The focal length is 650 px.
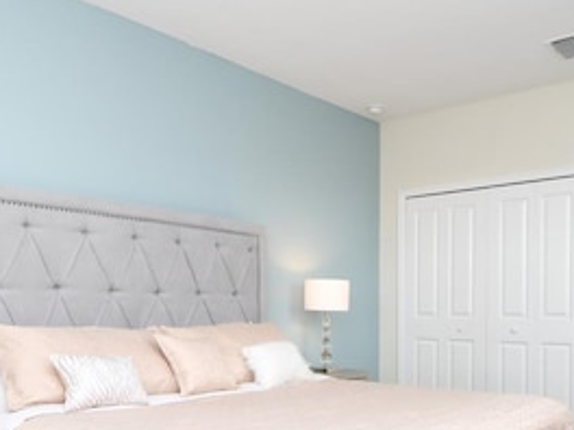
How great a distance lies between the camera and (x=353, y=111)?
518 cm

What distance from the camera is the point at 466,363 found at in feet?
15.4

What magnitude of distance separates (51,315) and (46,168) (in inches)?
28.5

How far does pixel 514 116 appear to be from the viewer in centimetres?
461

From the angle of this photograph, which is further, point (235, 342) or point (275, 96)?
point (275, 96)

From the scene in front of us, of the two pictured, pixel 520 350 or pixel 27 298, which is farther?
pixel 520 350

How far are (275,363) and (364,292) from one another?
1884mm

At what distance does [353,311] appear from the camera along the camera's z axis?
499cm

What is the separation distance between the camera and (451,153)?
4955 millimetres

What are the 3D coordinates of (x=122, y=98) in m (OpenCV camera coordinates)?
(-0.86, -0.60, 3.61)

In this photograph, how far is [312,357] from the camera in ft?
15.0

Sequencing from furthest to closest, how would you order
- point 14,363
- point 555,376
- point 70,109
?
point 555,376 → point 70,109 → point 14,363

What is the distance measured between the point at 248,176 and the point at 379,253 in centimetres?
156

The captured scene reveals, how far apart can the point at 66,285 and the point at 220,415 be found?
1.16 m

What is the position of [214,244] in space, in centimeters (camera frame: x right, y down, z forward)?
(-41, 19, 383)

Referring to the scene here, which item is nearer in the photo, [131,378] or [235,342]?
[131,378]

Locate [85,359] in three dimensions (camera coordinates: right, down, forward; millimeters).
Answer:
(-814, 602, 2672)

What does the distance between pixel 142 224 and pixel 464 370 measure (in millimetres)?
2657

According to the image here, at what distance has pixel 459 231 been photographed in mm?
4844

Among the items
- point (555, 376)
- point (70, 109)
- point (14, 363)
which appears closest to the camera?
point (14, 363)

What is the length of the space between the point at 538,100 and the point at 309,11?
76.3 inches

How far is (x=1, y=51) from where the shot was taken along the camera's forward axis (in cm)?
317

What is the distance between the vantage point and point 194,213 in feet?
12.5
